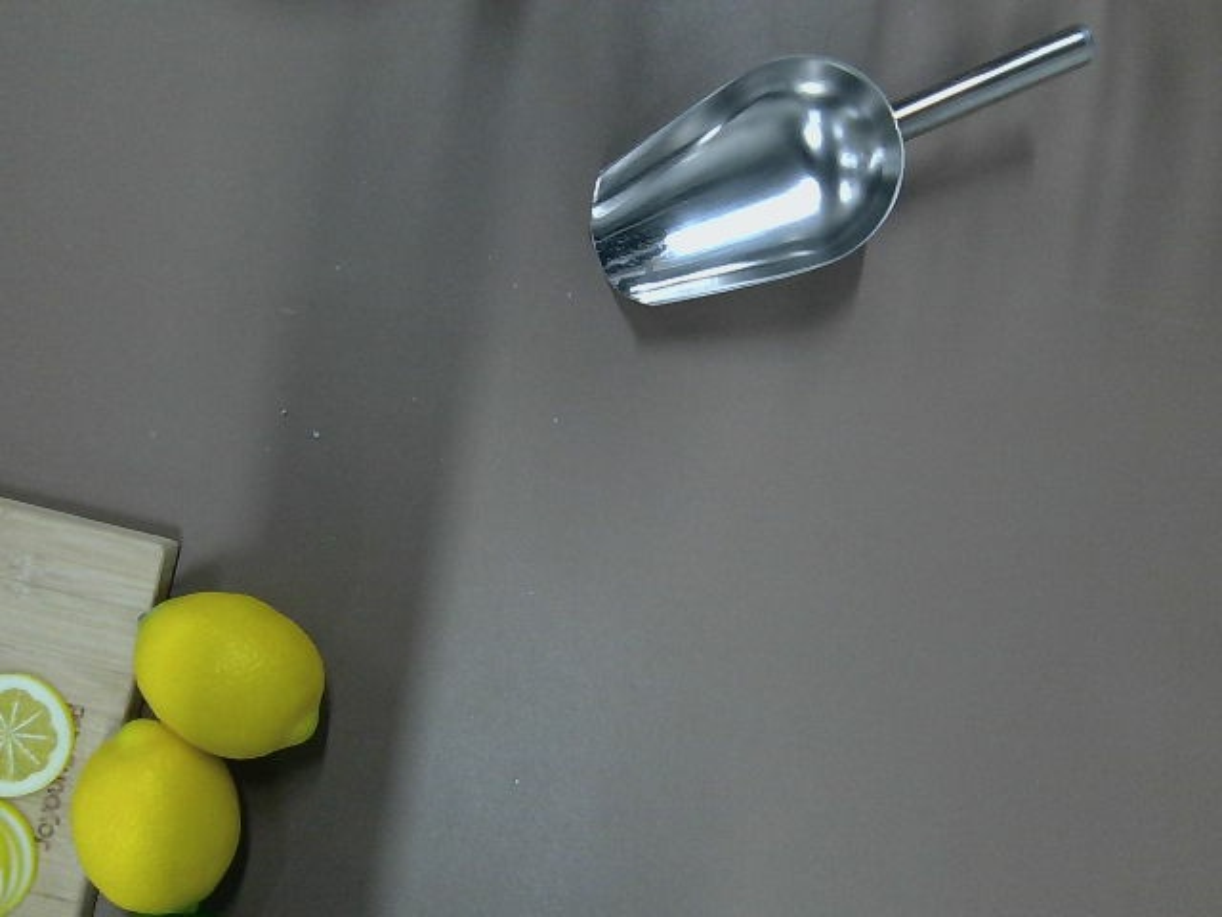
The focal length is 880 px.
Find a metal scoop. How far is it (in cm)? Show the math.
Position in the image: (774, 176)
Endpoints: (800, 57), (881, 220)
Apparent span = √((881 - 800)² + (220 - 57)²) = 182 px
Actual span ≈ 8.4 cm
Distance from the camera = focal length · actual span / apparent span = 880 · 8.4 / 182 = 40.6 cm
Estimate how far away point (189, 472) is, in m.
0.436
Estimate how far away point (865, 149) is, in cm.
41.0
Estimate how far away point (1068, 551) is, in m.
0.451
